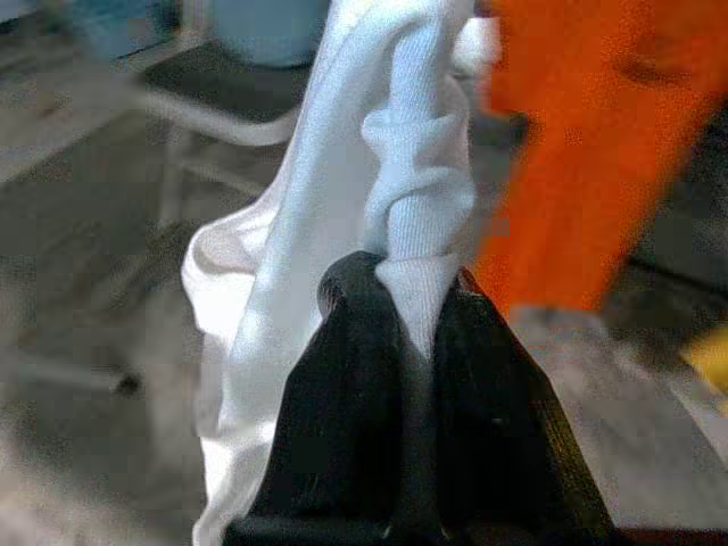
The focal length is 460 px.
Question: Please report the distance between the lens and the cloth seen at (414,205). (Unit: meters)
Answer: 0.08m

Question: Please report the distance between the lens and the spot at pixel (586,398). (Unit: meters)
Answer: 0.89m

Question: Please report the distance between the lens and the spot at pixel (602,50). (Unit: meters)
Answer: 0.47m

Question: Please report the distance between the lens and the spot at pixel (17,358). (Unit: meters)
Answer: 0.90m

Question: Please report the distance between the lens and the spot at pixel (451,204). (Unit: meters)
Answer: 0.08m

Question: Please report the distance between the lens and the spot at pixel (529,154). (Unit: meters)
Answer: 0.56m

